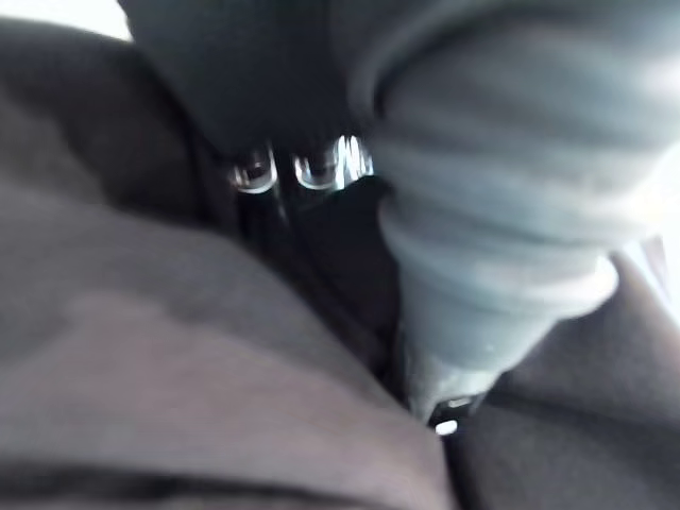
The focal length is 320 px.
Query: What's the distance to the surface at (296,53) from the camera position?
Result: approx. 8 cm
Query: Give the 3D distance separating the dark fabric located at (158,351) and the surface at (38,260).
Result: approx. 4 cm
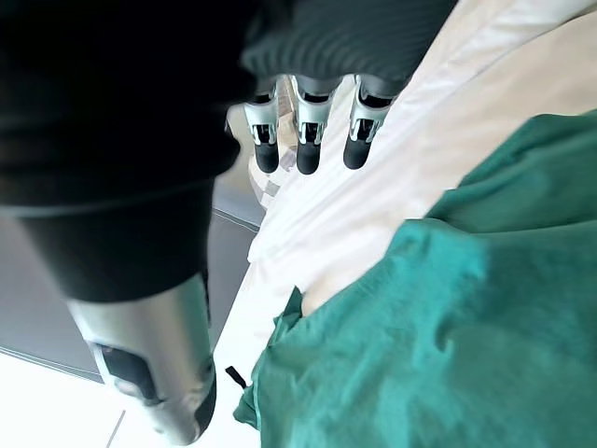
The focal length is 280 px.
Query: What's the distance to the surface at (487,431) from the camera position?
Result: approx. 14 cm
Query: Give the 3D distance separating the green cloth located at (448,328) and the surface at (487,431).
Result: approx. 6 cm
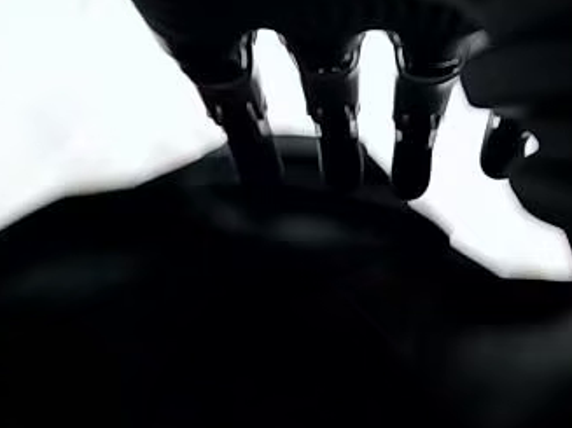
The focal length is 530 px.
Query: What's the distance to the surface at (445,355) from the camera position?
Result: approx. 20 cm
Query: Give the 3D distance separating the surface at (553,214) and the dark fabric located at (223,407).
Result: approx. 17 cm
